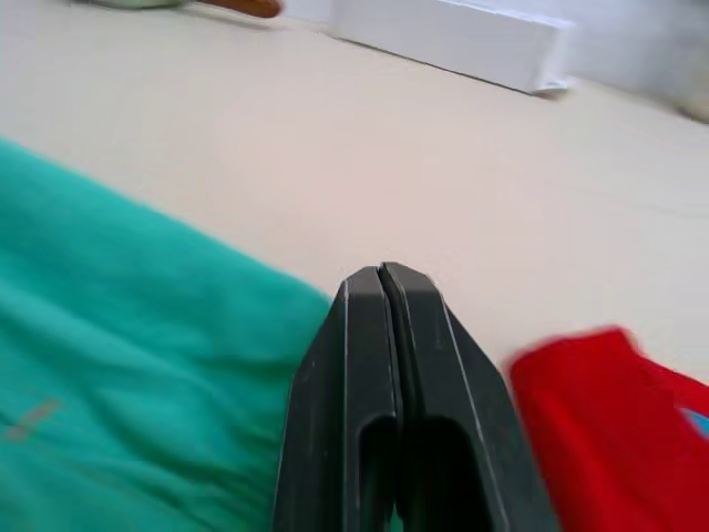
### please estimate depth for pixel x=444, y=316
7.0 cm

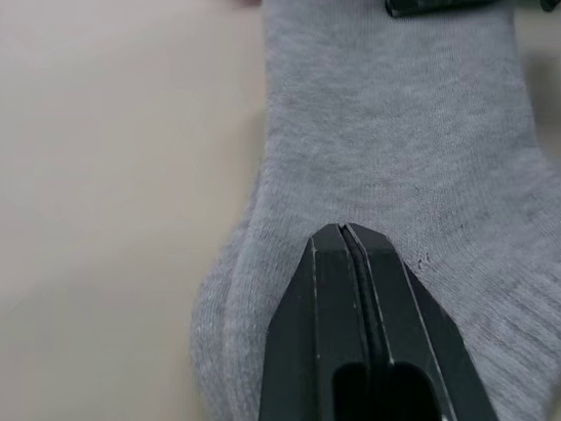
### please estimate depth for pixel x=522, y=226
9.6 cm

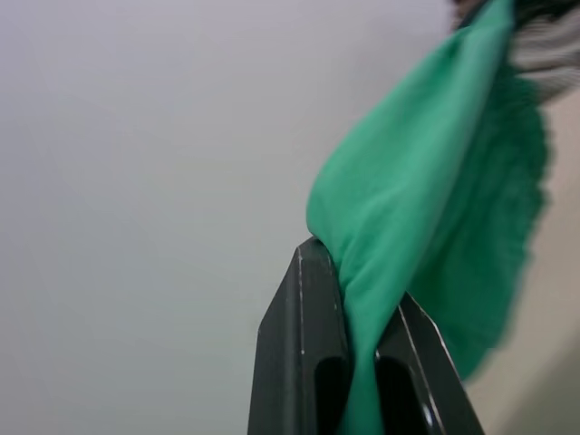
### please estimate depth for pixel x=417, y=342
6.3 cm

